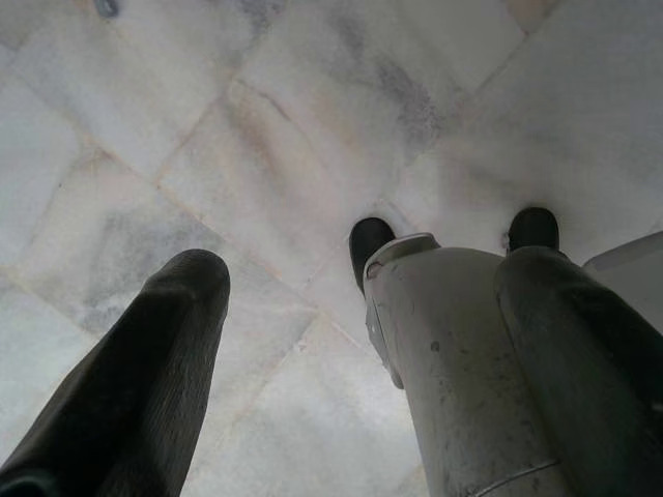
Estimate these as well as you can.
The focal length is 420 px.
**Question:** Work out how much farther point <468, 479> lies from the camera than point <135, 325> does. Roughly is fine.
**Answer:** 3 cm

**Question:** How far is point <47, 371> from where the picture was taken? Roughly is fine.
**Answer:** 65 cm

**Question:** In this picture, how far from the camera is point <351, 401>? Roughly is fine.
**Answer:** 63 cm

